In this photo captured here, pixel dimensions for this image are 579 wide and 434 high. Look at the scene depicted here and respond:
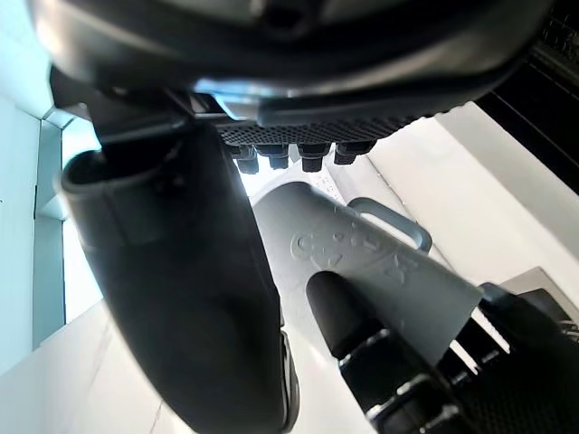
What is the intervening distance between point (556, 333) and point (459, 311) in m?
0.065

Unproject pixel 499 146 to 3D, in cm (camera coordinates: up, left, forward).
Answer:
(7.5, -20.8, 27.3)

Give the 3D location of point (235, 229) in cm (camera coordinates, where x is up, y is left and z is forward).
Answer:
(-0.2, 1.3, 6.1)

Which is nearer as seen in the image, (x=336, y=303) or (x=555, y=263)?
(x=336, y=303)

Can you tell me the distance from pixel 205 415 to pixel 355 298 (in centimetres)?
6.5

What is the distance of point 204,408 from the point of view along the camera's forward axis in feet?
0.214

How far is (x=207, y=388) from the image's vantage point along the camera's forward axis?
0.209ft

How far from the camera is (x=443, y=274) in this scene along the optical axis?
11.7 centimetres

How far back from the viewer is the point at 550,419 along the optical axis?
104 millimetres

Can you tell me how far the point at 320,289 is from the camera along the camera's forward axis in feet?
0.387

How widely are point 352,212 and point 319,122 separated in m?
0.080

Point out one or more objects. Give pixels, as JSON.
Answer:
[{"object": "handle", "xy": [392, 221]}]

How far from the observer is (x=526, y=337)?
133 millimetres

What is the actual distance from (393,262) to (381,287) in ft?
0.039

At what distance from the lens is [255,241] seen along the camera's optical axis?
6.8cm

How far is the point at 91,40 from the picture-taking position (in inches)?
1.59

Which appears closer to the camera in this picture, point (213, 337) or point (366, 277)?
point (213, 337)

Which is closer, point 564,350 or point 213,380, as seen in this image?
point 213,380
